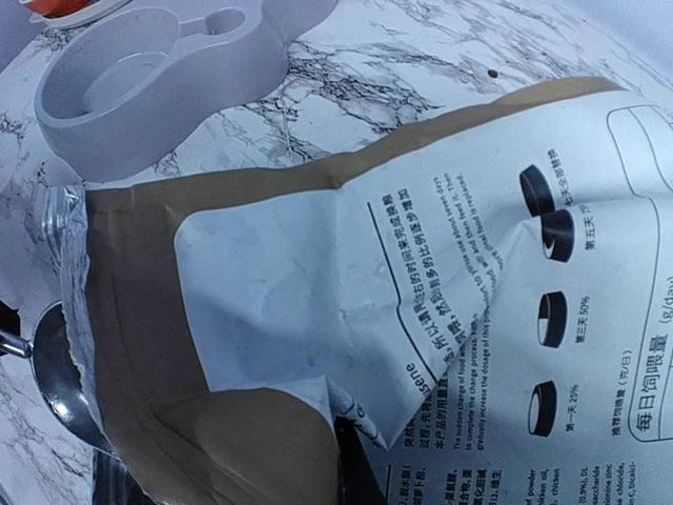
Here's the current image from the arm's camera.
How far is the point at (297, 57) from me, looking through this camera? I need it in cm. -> About 27 cm
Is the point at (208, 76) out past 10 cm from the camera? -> Yes
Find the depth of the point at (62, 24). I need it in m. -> About 0.30 m
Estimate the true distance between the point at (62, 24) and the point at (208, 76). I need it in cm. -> About 29 cm
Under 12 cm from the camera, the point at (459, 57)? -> No
